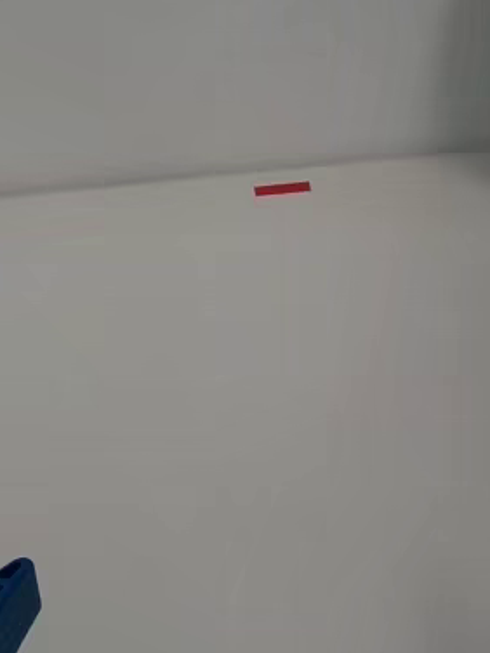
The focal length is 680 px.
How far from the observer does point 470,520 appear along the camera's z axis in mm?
268

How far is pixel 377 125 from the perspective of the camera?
583 mm

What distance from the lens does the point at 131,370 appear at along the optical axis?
376mm

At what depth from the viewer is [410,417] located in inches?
12.65

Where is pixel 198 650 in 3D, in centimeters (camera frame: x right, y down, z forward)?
(-1.7, 11.6, 23.7)

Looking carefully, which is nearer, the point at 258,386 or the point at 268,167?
the point at 258,386

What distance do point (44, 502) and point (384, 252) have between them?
27.1 cm

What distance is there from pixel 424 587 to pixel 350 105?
1.413 ft

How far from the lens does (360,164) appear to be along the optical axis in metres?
0.591

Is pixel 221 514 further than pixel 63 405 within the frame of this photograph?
No

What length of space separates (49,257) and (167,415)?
0.208 metres

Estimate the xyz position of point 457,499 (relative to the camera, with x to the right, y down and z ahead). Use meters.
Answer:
(0.090, 0.073, 0.278)

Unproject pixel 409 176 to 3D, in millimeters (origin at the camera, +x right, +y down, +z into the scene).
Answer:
(135, -122, 559)

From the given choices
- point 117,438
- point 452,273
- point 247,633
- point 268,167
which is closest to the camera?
point 247,633

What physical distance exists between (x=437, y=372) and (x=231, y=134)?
31.9cm

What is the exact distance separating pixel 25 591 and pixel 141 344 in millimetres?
251

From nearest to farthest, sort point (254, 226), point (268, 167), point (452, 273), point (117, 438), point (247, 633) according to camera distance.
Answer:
point (247, 633) < point (117, 438) < point (452, 273) < point (254, 226) < point (268, 167)

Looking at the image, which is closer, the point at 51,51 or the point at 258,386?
the point at 258,386

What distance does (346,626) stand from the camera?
238mm

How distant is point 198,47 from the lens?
1.777 ft

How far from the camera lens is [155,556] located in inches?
10.69

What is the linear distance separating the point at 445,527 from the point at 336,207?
308 mm

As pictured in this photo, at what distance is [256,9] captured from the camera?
1.728 feet
